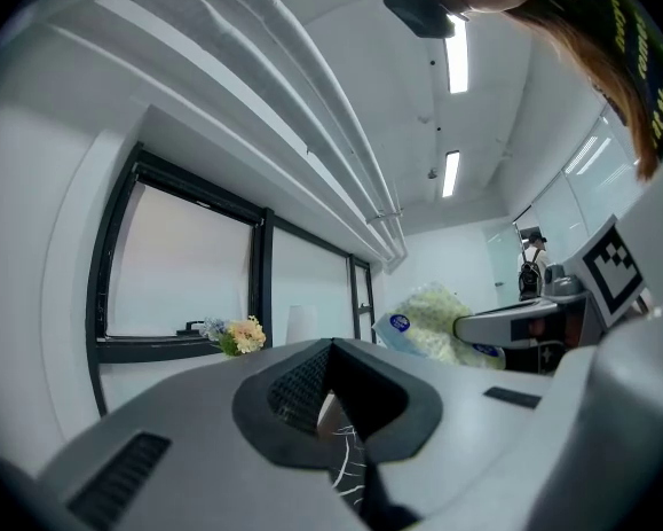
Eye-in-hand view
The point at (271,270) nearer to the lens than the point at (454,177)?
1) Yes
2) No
1
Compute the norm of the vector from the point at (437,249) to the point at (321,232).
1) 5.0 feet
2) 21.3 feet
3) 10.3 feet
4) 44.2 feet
3
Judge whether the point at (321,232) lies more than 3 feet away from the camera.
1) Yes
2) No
1
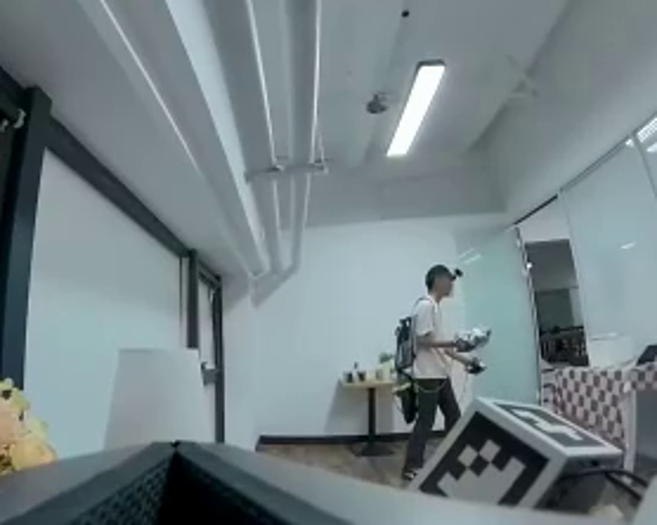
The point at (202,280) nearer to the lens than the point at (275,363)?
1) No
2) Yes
2
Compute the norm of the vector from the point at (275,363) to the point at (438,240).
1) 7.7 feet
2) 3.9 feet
1
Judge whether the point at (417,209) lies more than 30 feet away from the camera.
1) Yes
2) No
2
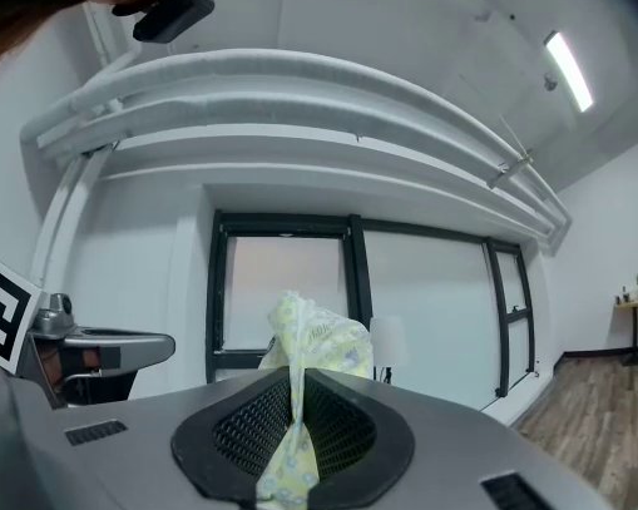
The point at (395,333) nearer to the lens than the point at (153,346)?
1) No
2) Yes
1
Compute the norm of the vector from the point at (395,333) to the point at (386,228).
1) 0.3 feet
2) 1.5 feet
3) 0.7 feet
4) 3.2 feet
4
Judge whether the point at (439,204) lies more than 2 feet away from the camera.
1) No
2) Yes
2
